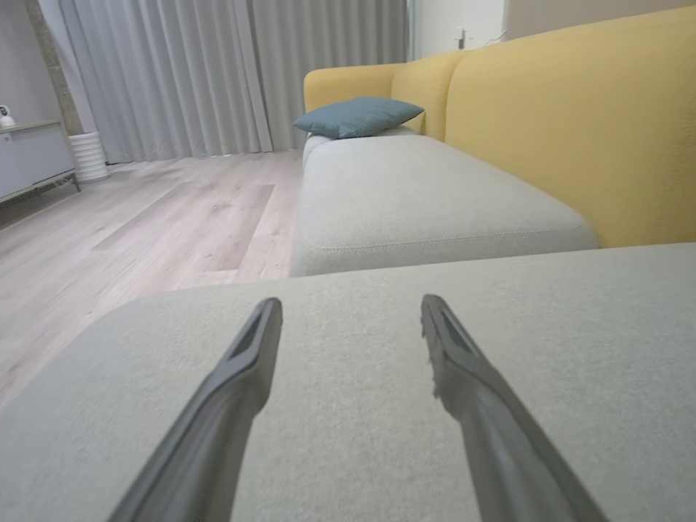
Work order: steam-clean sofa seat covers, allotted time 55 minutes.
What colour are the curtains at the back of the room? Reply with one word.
Grey

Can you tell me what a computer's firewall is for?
Blocking unwanted network traffic

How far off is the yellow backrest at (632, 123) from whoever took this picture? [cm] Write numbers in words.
fifty-eight centimetres

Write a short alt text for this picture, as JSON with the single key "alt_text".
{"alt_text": "Robot gripper above a sofa seat in a living room with long curtains"}

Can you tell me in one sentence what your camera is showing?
My two gripper fingers are held over a pale grey seat cushion of a long sofa, with a wood-look floor, a low cabinet and closed curtains beyond it.

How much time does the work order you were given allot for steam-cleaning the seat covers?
The work order allots 55 minutes.

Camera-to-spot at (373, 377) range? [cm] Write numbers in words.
twenty-seven centimetres

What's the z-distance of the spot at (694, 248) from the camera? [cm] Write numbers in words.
forty-four centimetres

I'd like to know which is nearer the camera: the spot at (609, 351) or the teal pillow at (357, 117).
the spot at (609, 351)

